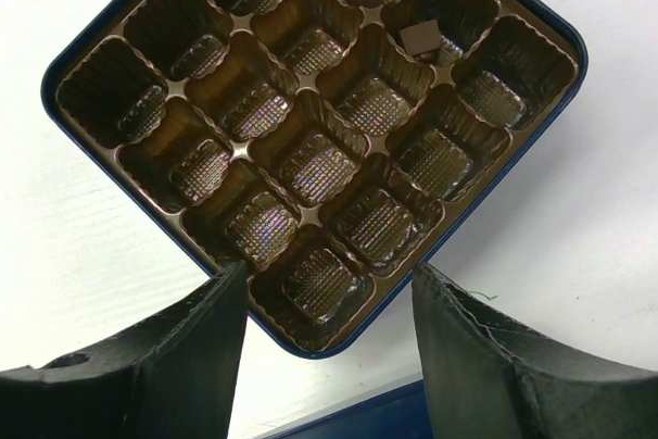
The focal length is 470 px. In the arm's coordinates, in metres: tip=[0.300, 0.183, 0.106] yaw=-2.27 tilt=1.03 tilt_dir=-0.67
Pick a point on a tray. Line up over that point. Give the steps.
Tray: pixel (307, 149)
Spot straight below the gripper: (338, 277)
Gap right in the image ≈ -0.016 m
Gap up in the image ≈ 0.067 m
Image right, in the arm's axes = (cos(yaw), sin(yaw)) = (cos(-2.27), sin(-2.27)) = (-0.644, -0.765)
Image up, in the arm's axes = (-sin(yaw), cos(yaw)) = (0.765, -0.644)
Move = gap right × image right + gap up × image up = -0.016 × (-0.644, -0.765) + 0.067 × (0.765, -0.644) = (0.062, -0.031) m
New position = tip + move = (0.300, 0.183) + (0.062, -0.031) = (0.362, 0.152) m
Length of the move = √(0.062² + (-0.031)²) = 0.069 m
Lined up already (within 0.02 m)? 0.069 ≥ 0.02, so no
